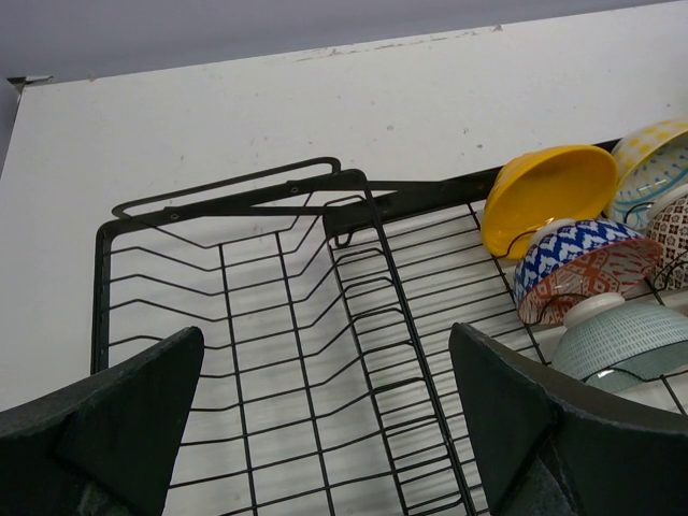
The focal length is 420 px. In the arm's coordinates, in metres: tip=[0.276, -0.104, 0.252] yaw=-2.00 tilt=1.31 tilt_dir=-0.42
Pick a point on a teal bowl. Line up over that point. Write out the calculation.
Teal bowl: pixel (617, 344)
Going straight down, the gripper lands at: (350, 413)
Gap right in the picture ≈ 0.182 m
Gap up in the picture ≈ 0.030 m
Picture right, in the arm's axes = (cos(yaw), sin(yaw)) = (cos(-2.00), sin(-2.00)) = (-0.416, -0.909)
Picture up, in the arm's axes = (-sin(yaw), cos(yaw)) = (0.909, -0.416)
Move = gap right × picture right + gap up × picture up = 0.182 × (-0.416, -0.909) + 0.030 × (0.909, -0.416) = (-0.048, -0.178) m
Goal = tip + move = (0.276, -0.104) + (-0.048, -0.178) = (0.228, -0.282) m
Length of the move = √((-0.048)² + (-0.178)²) = 0.184 m
Lined up already (within 0.02 m)? 0.184 ≥ 0.02, so no
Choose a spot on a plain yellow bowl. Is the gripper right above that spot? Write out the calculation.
Plain yellow bowl: pixel (567, 182)
Going straight down, the gripper lands at: (350, 413)
Gap right in the picture ≈ 0.197 m
Gap up in the picture ≈ 0.185 m
Picture right, in the arm's axes = (cos(yaw), sin(yaw)) = (cos(-2.00), sin(-2.00)) = (-0.416, -0.909)
Picture up, in the arm's axes = (-sin(yaw), cos(yaw)) = (0.909, -0.416)
Move = gap right × picture right + gap up × picture up = 0.197 × (-0.416, -0.909) + 0.185 × (0.909, -0.416) = (0.086, -0.256) m
Goal = tip + move = (0.276, -0.104) + (0.086, -0.256) = (0.362, -0.360) m
Length of the move = √(0.086² + (-0.256)²) = 0.270 m
Lined up (within 0.02 m)? 0.270 ≥ 0.02, so no
